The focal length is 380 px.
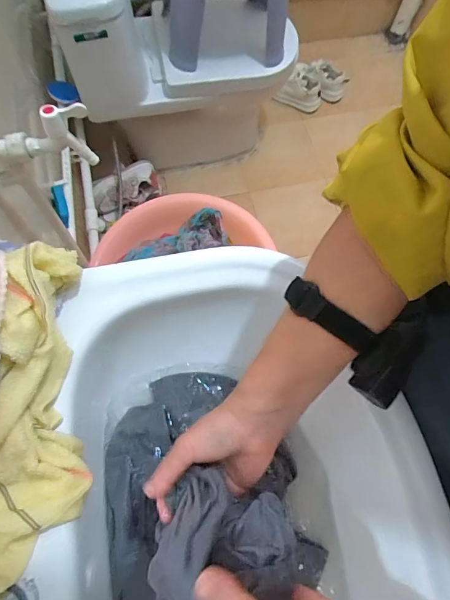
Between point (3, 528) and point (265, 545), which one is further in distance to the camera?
point (3, 528)

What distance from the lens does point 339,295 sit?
28.1cm

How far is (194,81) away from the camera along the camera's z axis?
3.384ft

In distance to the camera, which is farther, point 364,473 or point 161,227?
point 161,227

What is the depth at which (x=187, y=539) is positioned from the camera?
0.815ft

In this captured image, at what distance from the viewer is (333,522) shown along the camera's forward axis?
0.408m

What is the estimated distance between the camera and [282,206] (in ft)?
4.653

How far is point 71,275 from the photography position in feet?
1.160

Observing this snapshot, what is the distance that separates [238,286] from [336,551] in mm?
292

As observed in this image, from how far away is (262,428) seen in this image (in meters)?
0.312

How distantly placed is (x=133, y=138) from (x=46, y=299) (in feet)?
3.411

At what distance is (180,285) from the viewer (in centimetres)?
41.2

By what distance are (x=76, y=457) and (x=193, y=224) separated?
1.828 feet

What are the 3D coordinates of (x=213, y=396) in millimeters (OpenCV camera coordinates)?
(-14, 116, 462)

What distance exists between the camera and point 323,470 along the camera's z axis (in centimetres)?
43.0

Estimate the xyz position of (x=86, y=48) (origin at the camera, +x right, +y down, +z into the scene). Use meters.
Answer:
(-0.304, -0.552, 0.825)

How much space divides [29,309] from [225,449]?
0.661 feet

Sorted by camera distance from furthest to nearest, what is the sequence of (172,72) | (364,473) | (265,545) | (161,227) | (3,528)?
(172,72)
(161,227)
(364,473)
(3,528)
(265,545)

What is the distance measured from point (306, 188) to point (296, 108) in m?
0.361

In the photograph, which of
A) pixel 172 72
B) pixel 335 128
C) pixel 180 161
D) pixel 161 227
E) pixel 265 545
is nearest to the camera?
pixel 265 545

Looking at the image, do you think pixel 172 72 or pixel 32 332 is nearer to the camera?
pixel 32 332

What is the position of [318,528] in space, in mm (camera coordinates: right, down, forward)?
(99, 244, 411)

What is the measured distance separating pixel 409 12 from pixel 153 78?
1.393m
